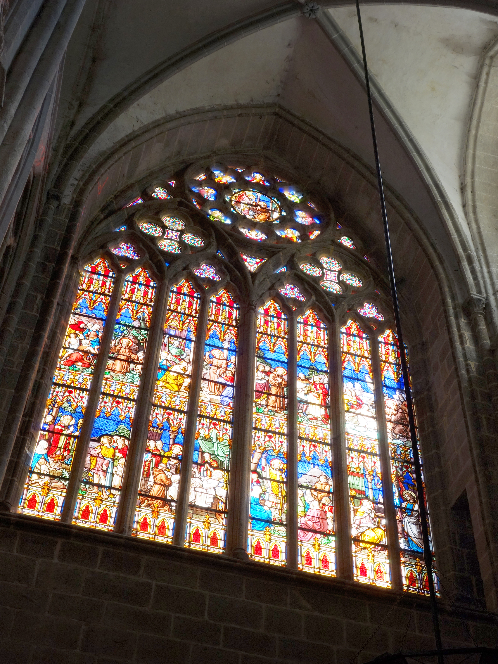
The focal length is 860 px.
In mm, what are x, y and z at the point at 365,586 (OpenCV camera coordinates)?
(1114, 2434, 8250)

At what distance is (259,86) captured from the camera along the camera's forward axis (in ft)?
41.5

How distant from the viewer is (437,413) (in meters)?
10.4

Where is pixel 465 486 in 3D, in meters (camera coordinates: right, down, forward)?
(2.33, 1.66, 9.27)

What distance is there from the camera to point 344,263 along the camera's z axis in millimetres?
12477

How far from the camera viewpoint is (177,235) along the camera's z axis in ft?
38.5

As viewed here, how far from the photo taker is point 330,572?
28.3ft

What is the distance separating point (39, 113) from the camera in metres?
7.12

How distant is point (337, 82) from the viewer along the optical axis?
40.3 feet

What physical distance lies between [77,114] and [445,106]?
535 cm

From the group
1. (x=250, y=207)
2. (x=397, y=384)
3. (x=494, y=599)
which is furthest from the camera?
(x=250, y=207)

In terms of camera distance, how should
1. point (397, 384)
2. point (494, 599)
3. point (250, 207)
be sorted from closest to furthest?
point (494, 599)
point (397, 384)
point (250, 207)

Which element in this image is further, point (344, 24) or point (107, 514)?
point (344, 24)

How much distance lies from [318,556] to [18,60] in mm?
5447

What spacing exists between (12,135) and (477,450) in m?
5.79

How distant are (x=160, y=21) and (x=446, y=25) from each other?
4050 mm

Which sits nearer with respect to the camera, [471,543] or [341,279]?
[471,543]

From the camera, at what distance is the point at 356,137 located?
1253 centimetres

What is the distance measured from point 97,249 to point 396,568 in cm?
535

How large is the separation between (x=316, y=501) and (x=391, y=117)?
5.72 m

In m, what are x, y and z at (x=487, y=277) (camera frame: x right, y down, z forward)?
(3.07, -0.71, 11.08)

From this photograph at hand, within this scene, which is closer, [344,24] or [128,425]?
[128,425]

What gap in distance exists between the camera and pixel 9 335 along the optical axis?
829 cm
